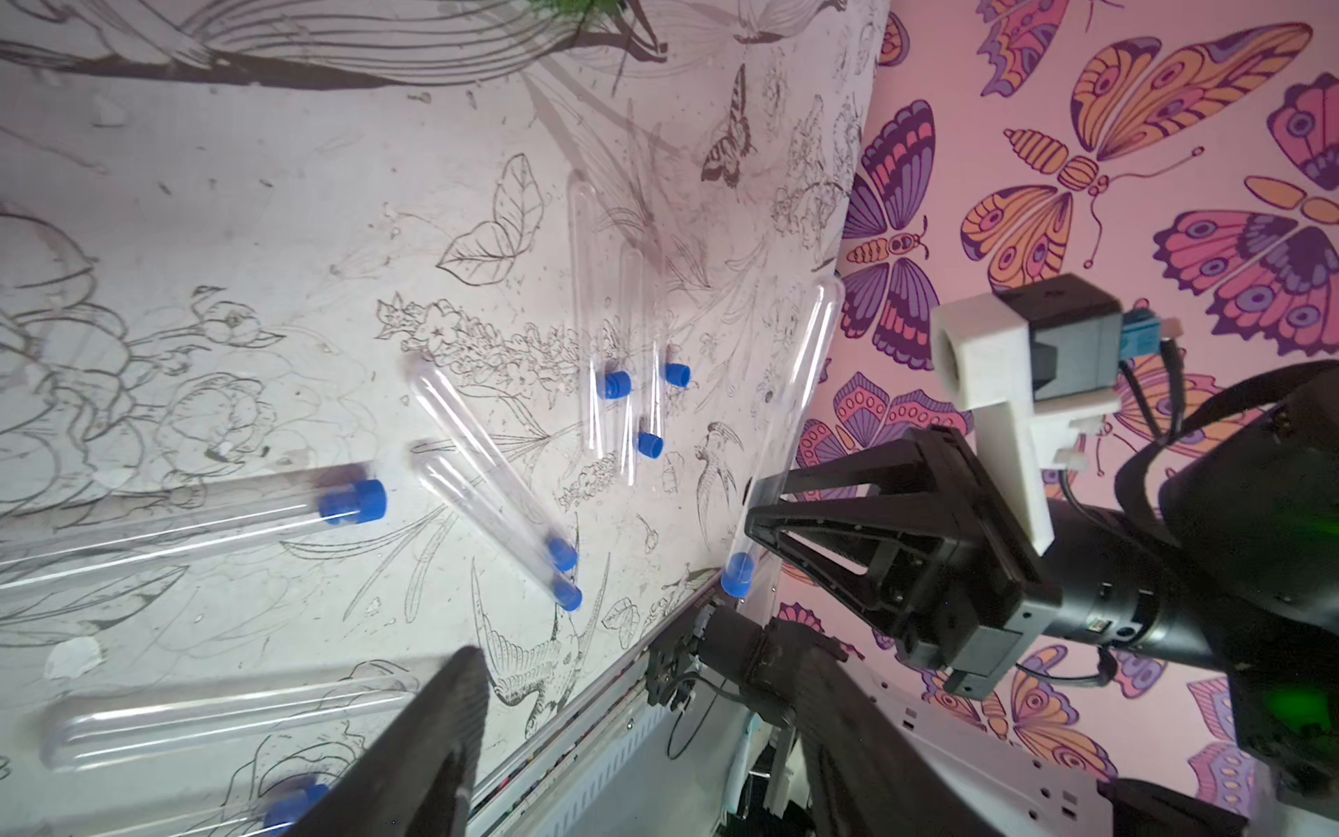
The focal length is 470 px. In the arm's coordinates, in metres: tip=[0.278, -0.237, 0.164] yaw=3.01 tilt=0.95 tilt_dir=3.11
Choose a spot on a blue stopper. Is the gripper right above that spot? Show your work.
Blue stopper: pixel (676, 370)
Spot straight below the gripper: (316, 459)
Gap right in the picture ≈ 0.229 m
Gap up in the picture ≈ -0.023 m (as if seen from straight overhead; perspective puts the point's pixel above the landing spot)
Picture right, in the arm's axes = (cos(yaw), sin(yaw)) = (cos(3.01), sin(3.01)) = (-0.991, 0.131)
Picture up, in the arm's axes = (-sin(yaw), cos(yaw)) = (-0.131, -0.991)
Move = gap right × picture right + gap up × picture up = 0.229 × (-0.991, 0.131) + (-0.023) × (-0.131, -0.991) = (-0.224, 0.053) m
Goal = tip + move = (0.278, -0.237) + (-0.224, 0.053) = (0.054, -0.184) m
Length of the move = √((-0.224)² + 0.053²) = 0.230 m
Lined up (within 0.02 m)? 0.230 ≥ 0.02, so no
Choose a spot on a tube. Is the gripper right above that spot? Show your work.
Tube: pixel (104, 550)
Spot straight below the gripper: (316, 459)
Gap right in the picture ≈ -0.057 m
Gap up in the picture ≈ -0.004 m
Picture right, in the arm's axes = (cos(yaw), sin(yaw)) = (cos(3.01), sin(3.01)) = (-0.991, 0.131)
Picture up, in the arm's axes = (-sin(yaw), cos(yaw)) = (-0.131, -0.991)
Move = gap right × picture right + gap up × picture up = -0.057 × (-0.991, 0.131) + (-0.004) × (-0.131, -0.991) = (0.057, -0.004) m
Goal = tip + move = (0.278, -0.237) + (0.057, -0.004) = (0.335, -0.241) m
Length of the move = √(0.057² + (-0.004)²) = 0.057 m
Lined up (within 0.02 m)? 0.057 ≥ 0.02, so no
